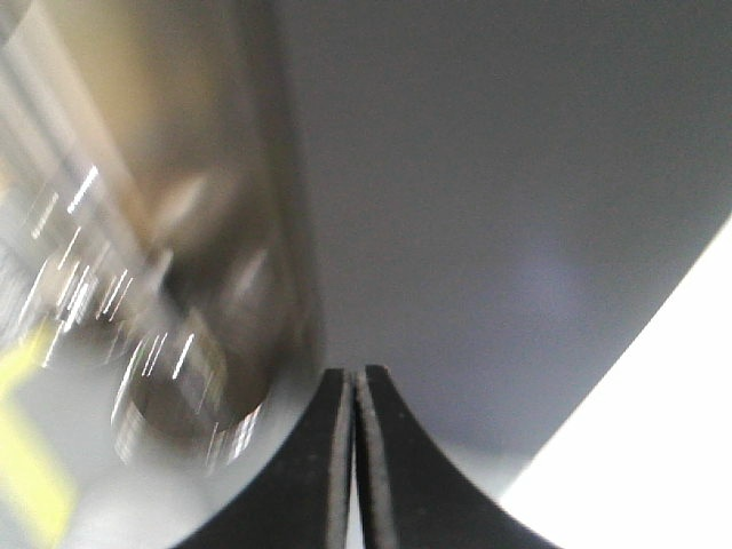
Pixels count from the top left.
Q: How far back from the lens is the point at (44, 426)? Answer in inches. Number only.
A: 62.4
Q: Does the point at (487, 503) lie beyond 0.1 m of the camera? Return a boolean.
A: False
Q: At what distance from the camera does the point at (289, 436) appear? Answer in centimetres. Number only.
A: 8.1
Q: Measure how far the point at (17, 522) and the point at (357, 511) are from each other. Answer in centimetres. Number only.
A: 180.5
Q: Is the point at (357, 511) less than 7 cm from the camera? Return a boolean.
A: False
